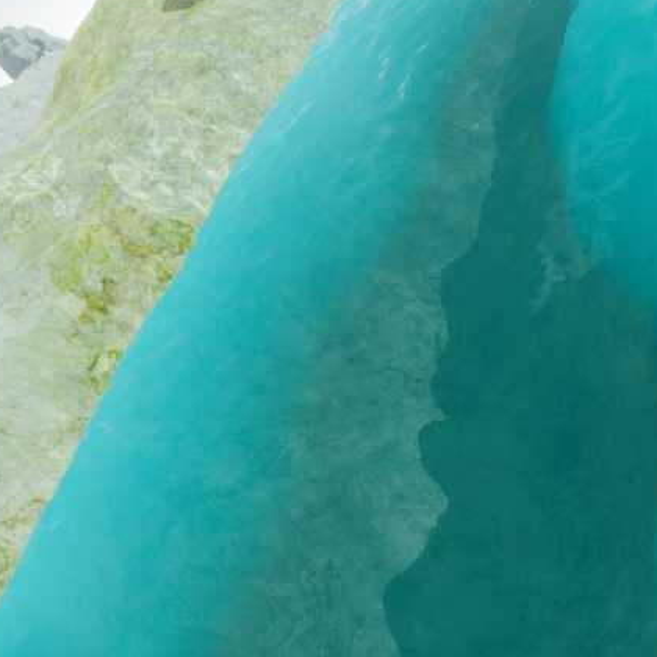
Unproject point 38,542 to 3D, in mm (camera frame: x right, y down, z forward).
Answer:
(-8937, 6676, 16582)

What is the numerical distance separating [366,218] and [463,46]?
10105 millimetres

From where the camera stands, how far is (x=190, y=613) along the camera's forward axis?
47.9 feet

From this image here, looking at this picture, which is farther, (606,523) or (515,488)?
(515,488)

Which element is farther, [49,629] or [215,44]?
[215,44]

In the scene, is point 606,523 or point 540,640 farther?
point 606,523

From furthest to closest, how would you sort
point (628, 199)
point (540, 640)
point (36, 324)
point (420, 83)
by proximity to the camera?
point (420, 83)
point (36, 324)
point (540, 640)
point (628, 199)

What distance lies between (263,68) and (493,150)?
35.7 feet

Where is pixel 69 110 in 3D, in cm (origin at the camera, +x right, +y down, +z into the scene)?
(-1549, -1323, 3233)

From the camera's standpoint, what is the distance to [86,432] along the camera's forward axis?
18005 mm

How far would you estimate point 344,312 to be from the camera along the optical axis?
18.6 metres

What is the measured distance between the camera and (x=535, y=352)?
1616 cm

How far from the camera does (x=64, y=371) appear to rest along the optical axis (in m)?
19.0

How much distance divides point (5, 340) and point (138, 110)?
11072 mm

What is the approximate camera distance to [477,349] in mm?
18223

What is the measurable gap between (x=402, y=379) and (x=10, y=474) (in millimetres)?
13375

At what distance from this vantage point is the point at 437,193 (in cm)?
1912

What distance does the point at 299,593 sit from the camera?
48.3 ft

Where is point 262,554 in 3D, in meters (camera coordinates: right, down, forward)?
(-1.90, 6.73, 15.10)

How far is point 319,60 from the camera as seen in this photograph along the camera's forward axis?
73.5 ft

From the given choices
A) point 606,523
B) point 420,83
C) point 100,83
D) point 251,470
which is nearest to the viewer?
point 606,523

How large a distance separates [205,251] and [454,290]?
9.80m

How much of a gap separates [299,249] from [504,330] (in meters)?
8.29
